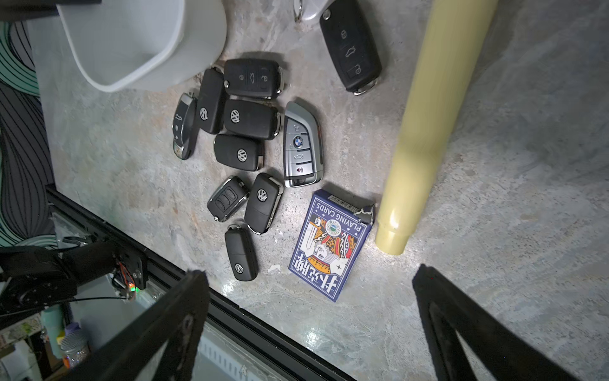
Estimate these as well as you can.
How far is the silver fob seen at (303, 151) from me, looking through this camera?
Roughly 20.8 cm.
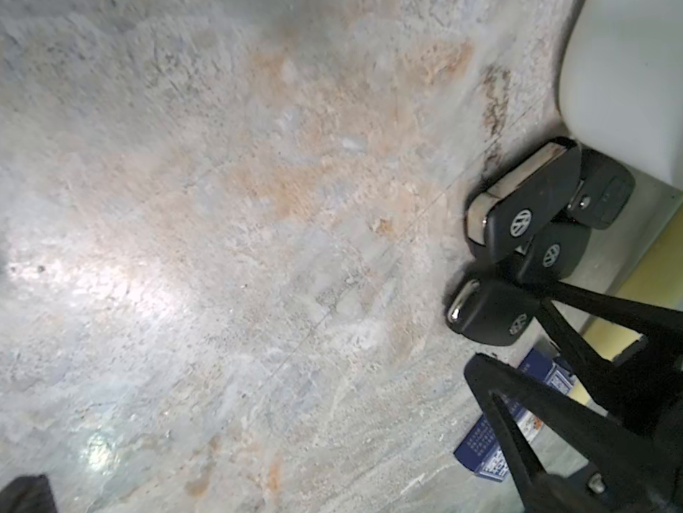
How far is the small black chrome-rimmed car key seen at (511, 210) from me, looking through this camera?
Roughly 20.3 cm.
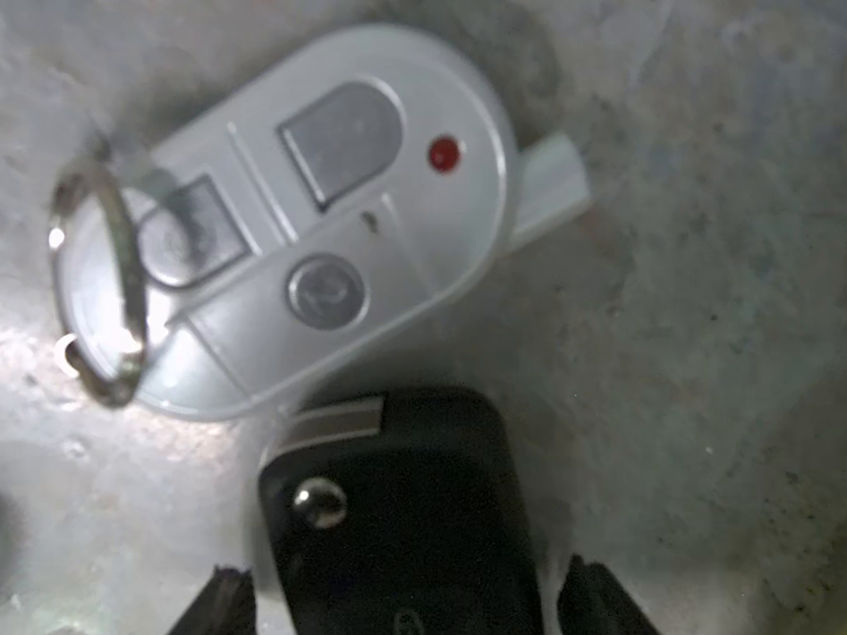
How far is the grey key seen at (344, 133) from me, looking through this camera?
Roughly 7.1 cm.
